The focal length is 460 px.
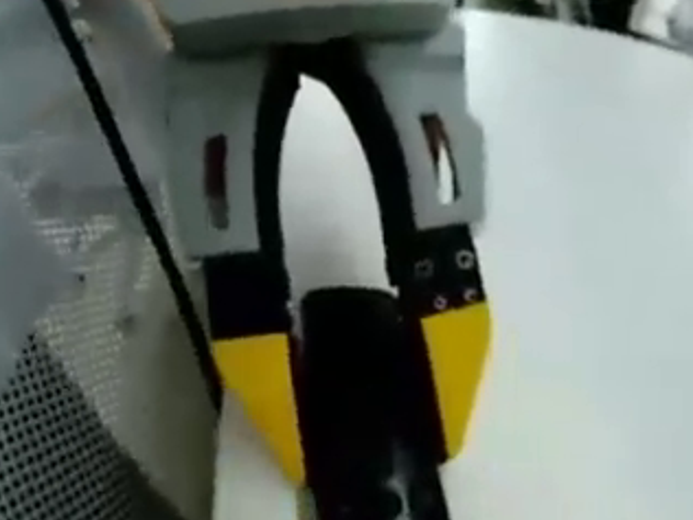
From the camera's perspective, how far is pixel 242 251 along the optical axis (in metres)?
0.121

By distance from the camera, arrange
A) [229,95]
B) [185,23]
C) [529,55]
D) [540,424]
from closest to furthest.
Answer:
[185,23] → [229,95] → [540,424] → [529,55]

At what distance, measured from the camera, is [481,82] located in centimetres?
38.2

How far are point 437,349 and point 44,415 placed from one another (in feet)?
0.473

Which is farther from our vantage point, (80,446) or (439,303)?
(80,446)

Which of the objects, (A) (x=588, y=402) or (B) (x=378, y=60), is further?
(A) (x=588, y=402)

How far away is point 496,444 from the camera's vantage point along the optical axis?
0.451 ft

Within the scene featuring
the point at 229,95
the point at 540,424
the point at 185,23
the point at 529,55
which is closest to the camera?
the point at 185,23

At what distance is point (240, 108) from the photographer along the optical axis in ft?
0.399

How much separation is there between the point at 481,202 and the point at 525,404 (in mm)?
74

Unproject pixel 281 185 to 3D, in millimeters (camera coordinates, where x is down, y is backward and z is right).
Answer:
(-42, -254, -36)

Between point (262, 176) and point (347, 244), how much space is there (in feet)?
0.304

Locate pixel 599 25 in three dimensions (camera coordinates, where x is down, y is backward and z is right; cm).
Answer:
(-119.8, -181.8, 118.4)

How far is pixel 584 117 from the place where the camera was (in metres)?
0.337

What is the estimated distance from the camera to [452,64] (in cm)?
12.6

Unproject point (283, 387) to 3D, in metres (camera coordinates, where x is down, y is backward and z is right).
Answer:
(0.033, -0.119, -0.017)

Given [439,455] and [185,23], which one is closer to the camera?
[185,23]

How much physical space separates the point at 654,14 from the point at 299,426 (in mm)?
3267

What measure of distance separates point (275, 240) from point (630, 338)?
14.9 cm

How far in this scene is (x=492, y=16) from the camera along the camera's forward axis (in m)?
0.635

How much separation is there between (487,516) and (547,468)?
2.7 centimetres

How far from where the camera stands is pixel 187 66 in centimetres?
12.0

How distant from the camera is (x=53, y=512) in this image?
0.408 ft
